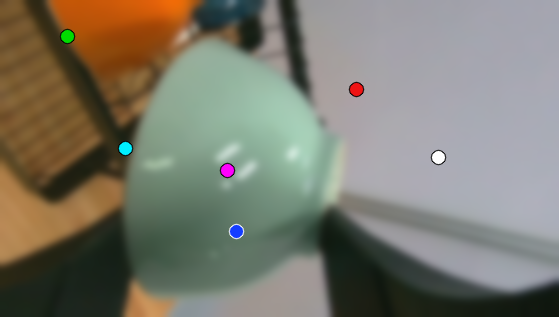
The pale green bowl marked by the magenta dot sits 0.12 m from the camera.
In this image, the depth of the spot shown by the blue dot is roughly 0.12 m.
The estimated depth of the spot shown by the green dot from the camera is 0.14 m.
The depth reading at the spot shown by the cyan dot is 0.20 m.
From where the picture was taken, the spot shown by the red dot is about 0.67 m away.
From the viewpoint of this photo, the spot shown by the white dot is 0.67 m away.
